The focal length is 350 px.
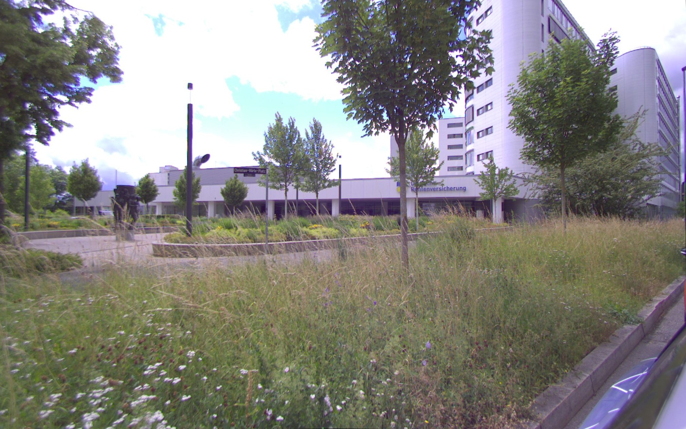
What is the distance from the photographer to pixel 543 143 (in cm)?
1134

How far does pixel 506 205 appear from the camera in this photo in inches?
1824

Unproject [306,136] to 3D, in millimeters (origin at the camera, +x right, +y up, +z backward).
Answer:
(-2083, 4620, -23068)

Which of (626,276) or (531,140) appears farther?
(531,140)

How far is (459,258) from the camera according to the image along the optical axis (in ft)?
23.9

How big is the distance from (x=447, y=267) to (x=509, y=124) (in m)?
7.48

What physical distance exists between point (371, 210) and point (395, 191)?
2227cm

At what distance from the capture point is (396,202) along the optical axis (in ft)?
184

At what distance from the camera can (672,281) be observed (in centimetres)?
710

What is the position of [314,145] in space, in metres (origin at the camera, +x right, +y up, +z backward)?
(-1.50, 3.98, -22.64)

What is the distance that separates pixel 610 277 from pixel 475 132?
51710 millimetres

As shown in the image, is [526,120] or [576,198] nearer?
[526,120]

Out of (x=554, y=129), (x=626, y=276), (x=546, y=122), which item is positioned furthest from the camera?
(x=554, y=129)

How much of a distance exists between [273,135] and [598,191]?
1700 cm

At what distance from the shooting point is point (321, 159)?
23.0 meters

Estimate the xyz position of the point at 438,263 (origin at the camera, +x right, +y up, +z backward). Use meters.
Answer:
(1.87, -0.95, -6.59)

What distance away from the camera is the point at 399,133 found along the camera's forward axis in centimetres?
584

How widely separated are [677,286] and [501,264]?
11.5ft

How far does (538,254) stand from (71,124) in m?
14.0

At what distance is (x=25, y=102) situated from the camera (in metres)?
10.5

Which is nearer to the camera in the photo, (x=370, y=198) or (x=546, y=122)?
(x=546, y=122)

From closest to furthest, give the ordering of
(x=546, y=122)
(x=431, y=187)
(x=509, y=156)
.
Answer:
(x=546, y=122), (x=431, y=187), (x=509, y=156)

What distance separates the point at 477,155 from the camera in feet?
173
